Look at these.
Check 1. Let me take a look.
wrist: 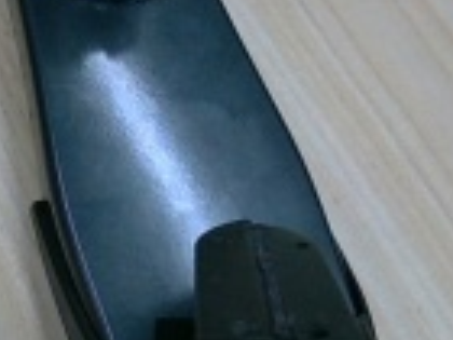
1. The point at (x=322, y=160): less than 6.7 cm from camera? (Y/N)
N
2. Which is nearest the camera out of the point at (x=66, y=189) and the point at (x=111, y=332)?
The point at (x=111, y=332) is in front.
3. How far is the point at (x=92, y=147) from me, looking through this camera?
Roughly 12.2 cm from the viewpoint.
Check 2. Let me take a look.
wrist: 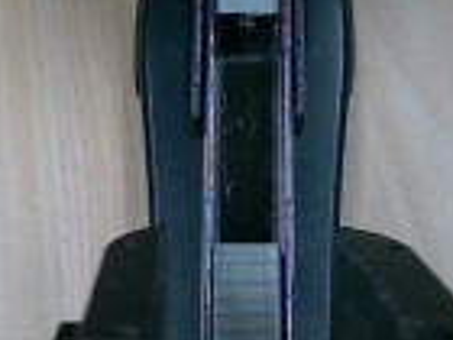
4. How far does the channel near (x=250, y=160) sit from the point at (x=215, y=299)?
2.9 cm
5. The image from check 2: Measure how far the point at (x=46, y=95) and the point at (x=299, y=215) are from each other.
My estimate is 7.3 cm.
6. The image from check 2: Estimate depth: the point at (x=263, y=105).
It's 14.4 cm away.
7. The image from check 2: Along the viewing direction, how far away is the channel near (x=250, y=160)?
I'd say 14.1 cm.
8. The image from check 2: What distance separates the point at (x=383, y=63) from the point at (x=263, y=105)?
Close to 5.6 cm.
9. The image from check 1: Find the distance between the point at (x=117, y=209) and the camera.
It's about 11.7 cm away.
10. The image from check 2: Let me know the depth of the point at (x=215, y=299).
It's roughly 13.3 cm from the lens.
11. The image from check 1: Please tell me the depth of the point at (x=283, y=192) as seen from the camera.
Its depth is about 12.5 cm.
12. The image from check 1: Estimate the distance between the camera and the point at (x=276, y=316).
The camera is 7.9 cm from the point at (x=276, y=316).
